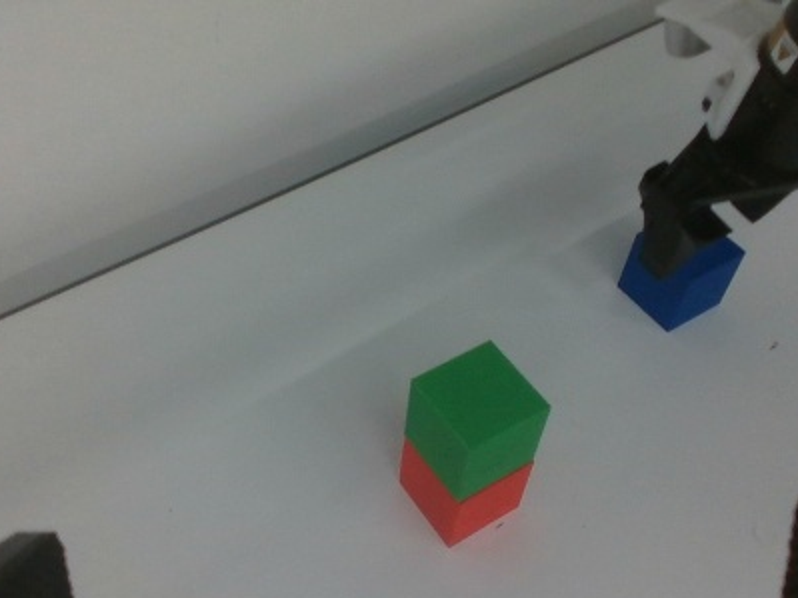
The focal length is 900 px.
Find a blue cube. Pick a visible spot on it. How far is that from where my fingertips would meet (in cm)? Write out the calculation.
Where the fingertips would meet: pixel (417, 596), depth ≈ 11.9 cm
Blue cube: pixel (679, 297), depth ≈ 58.5 cm
Forward = object depth − fingertip depth = 58.5 − 11.9 = 46.6 cm
Right of the fingertips ≈ 18.4 cm
Down from the fingertips ≈ -7.2 cm
Straight-line distance = √(forward² + right² + down²) = √(46.6² + 18.4² + (-7.2)²) = 50.6 cm
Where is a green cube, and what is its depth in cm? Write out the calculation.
Position in the image: (479, 411)
Edges: (425, 457), (525, 378)
Span in pixels = √((525 − 425)² + (457 − 378)²) = 127 px
Physical span ≈ 6.6 cm
Distance from the camera = focal length × physical span / span in pixels = 900 × 6.6 / 127 = 46.8 cm
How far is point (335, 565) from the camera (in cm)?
49.1
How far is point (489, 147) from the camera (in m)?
0.729
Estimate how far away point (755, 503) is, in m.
0.530
